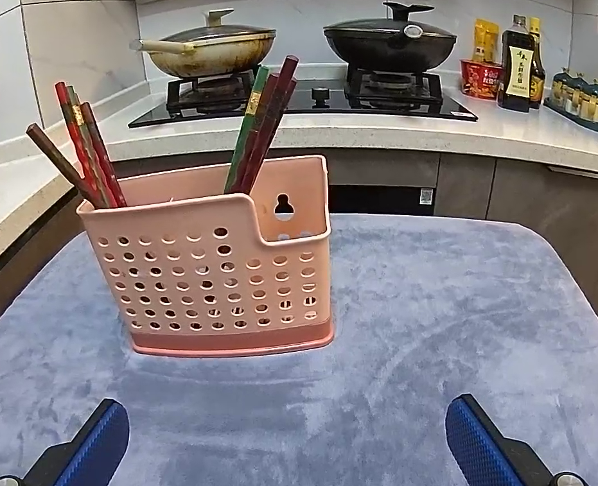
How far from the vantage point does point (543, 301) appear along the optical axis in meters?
0.358

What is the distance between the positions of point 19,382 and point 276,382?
0.255 meters

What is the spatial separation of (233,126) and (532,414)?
667 mm

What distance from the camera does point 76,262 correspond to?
476mm

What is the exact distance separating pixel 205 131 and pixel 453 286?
535mm

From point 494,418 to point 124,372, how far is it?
1.007ft

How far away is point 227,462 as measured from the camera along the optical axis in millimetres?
237

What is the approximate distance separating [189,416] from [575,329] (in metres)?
0.365

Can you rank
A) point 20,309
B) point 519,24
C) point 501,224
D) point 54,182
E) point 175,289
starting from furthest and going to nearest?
point 519,24
point 54,182
point 501,224
point 20,309
point 175,289

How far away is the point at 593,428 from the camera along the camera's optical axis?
0.223m

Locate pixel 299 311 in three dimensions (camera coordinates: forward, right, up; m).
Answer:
(0.310, 0.000, -0.053)

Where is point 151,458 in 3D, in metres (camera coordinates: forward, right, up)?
(0.239, -0.105, -0.151)

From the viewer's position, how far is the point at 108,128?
847 mm

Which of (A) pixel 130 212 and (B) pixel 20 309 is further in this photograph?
(B) pixel 20 309

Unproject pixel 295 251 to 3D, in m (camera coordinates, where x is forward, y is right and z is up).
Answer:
(0.280, -0.003, -0.006)

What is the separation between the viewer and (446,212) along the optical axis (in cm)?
77.9

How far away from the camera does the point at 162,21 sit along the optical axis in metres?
1.110

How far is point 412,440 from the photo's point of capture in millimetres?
242

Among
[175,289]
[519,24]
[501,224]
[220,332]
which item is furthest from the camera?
[519,24]

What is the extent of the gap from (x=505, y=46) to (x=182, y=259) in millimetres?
999

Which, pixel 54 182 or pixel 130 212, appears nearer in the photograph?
pixel 130 212

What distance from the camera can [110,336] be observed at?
352 mm

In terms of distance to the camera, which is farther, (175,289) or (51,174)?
(51,174)
